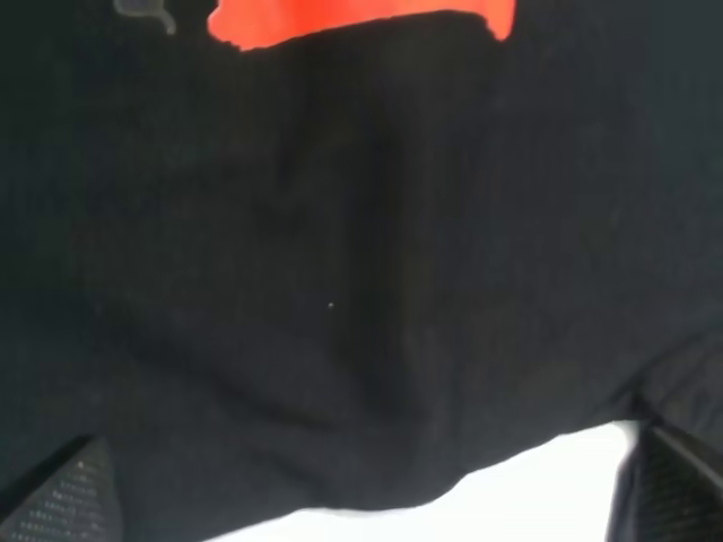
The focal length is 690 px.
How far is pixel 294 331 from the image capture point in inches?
7.27

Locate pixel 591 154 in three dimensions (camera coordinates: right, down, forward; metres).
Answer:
(0.062, -0.033, 0.190)

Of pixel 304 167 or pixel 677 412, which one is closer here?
pixel 304 167

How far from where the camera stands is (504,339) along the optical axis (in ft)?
0.67

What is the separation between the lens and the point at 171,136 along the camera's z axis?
15.9cm

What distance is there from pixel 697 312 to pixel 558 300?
52 millimetres

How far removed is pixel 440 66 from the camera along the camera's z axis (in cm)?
17.1

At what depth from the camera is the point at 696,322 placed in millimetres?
223

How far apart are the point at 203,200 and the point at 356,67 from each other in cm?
4.8

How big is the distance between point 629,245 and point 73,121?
0.15m

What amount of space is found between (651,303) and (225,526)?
0.473ft

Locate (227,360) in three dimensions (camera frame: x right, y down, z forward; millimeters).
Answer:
(-36, 23, 181)

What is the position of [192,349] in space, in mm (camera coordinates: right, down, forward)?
(-44, 20, 178)

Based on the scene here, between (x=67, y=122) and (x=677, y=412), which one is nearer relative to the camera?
(x=67, y=122)

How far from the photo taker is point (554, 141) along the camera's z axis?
7.35 inches

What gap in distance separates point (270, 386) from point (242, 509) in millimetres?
41

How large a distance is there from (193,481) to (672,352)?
155mm

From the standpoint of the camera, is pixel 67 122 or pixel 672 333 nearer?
pixel 67 122

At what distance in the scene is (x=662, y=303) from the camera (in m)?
0.21

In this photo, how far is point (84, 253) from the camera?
0.535ft

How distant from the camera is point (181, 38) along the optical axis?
0.502ft
